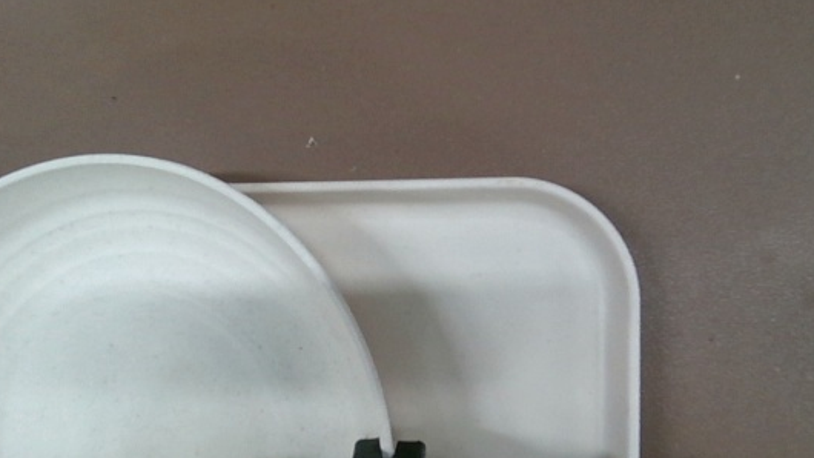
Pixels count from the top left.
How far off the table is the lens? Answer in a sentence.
It's 181 mm up.
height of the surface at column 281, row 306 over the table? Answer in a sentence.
It's 24 mm up.
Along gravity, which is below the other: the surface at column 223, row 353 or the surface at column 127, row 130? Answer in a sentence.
The surface at column 127, row 130 is lower.
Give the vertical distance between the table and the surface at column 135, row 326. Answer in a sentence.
Its height is 24 mm.
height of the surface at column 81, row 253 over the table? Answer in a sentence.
Its height is 30 mm.
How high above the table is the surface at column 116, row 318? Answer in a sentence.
Its height is 24 mm.
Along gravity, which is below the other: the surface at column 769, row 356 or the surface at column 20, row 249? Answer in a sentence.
The surface at column 769, row 356 is lower.
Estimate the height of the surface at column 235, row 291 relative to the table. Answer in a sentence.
It's 25 mm up.
